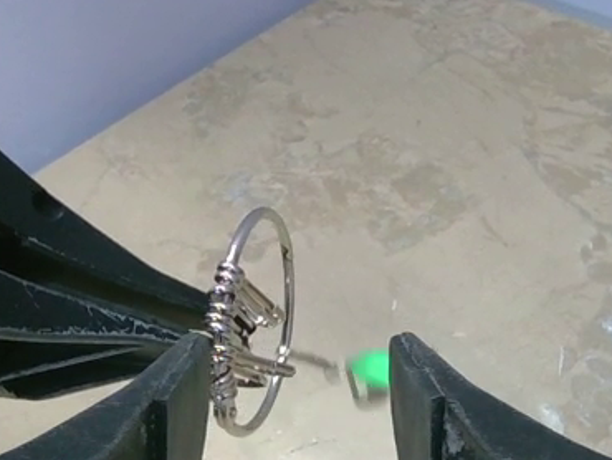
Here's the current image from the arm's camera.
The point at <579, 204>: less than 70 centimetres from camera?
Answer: Yes.
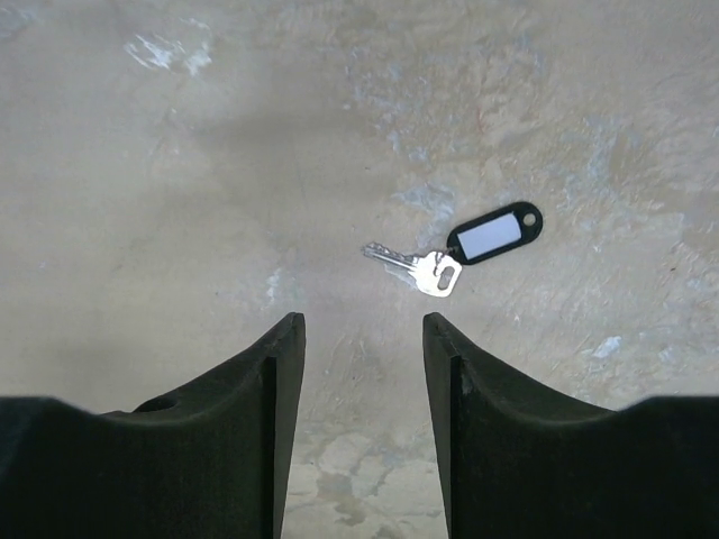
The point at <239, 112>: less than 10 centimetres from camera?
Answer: No.
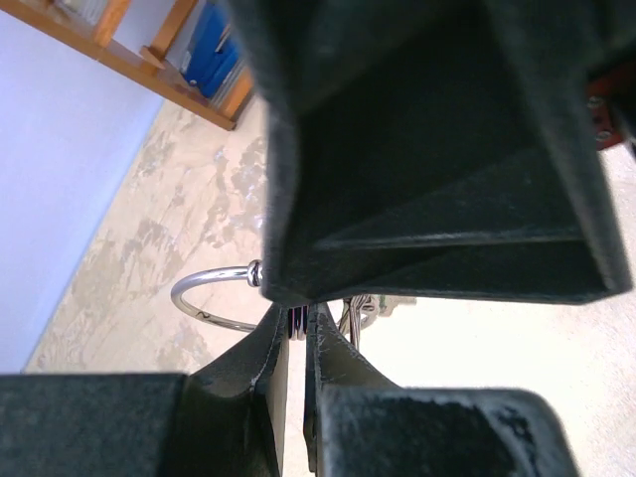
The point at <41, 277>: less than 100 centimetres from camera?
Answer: Yes.
